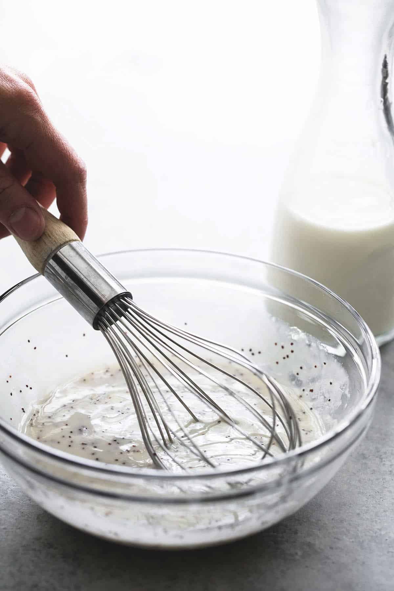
[INFO] the creamy white dressing near (119, 436) camera range: 0.505 meters.
[INFO] the metal ferrule near (82, 281) camera range: 0.477 meters.
[INFO] the wooden whisk handle near (47, 242) camera range: 0.487 meters.
[INFO] the point at (232, 327) camera range: 0.592 meters.
[INFO] the point at (346, 14) camera range: 0.524 meters.
[INFO] the point at (1, 500) camera range: 0.492 meters.
